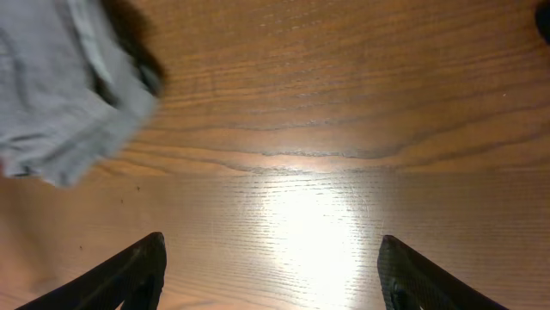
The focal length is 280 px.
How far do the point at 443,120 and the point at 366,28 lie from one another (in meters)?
0.10

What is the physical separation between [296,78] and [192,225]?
0.701 ft

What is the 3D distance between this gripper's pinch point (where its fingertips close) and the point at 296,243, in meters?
0.22

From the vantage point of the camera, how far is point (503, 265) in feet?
0.79

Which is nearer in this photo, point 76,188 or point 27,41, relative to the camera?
point 27,41

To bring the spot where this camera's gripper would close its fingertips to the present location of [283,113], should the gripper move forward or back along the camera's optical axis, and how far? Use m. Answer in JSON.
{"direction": "forward", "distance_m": 0.169}

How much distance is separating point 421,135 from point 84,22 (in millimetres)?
359

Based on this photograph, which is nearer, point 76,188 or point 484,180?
point 484,180

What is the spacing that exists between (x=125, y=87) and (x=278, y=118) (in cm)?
18.0

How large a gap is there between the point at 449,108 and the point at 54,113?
44.1cm

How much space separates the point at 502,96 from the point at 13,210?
0.66 metres

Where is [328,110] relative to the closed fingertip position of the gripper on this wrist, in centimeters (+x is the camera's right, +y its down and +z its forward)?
(5.1, -7.3, 15.5)

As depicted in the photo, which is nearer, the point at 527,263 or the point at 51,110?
the point at 527,263

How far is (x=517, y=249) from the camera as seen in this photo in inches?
9.23

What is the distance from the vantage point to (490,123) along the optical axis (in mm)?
215

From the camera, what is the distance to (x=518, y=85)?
7.96 inches

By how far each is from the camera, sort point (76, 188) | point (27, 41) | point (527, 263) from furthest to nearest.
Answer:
point (76, 188) > point (27, 41) > point (527, 263)

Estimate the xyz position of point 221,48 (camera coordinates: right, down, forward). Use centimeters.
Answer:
(-4.8, -9.9, 26.4)

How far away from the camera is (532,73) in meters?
0.20

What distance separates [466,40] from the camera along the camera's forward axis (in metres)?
0.20

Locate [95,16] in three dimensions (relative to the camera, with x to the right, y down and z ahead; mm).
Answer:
(-189, -146, 295)

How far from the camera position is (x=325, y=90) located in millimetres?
246

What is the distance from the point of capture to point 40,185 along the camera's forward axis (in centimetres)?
41.0

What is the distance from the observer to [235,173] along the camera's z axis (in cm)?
29.9

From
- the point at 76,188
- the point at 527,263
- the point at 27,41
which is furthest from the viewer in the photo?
the point at 76,188

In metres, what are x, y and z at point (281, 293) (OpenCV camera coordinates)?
(0.011, 0.164, 0.328)

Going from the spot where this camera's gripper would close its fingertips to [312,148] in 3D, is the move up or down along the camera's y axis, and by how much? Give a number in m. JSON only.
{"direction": "up", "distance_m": 0.040}
